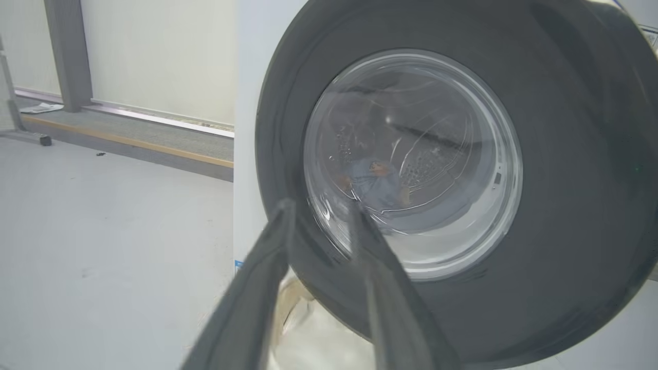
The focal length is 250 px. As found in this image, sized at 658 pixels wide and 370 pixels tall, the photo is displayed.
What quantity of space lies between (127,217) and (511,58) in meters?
1.200

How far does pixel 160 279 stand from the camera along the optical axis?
27.69 inches

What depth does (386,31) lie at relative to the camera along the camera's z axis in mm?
356

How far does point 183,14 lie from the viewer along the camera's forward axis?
47.77 inches

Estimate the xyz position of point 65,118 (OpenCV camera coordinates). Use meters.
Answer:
(-1.529, -0.349, 1.412)

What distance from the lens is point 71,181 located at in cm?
109.6

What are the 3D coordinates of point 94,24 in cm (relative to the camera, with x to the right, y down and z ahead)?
(-128.3, -85.6, 132.6)

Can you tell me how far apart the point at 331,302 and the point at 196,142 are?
125.5 centimetres

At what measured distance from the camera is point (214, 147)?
4.412ft

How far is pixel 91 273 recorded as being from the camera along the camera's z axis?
2.241 ft

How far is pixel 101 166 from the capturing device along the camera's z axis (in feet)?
4.118

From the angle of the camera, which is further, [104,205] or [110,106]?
[110,106]

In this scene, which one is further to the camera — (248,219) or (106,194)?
(106,194)

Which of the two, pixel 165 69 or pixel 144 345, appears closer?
pixel 144 345

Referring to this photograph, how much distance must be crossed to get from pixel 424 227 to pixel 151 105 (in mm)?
1664

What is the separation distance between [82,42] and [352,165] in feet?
6.094

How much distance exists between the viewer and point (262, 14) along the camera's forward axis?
372 millimetres

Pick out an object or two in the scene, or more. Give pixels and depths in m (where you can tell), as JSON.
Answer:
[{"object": "door glass", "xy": [375, 180]}, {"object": "grey post", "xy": [66, 51], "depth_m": 1.335}]
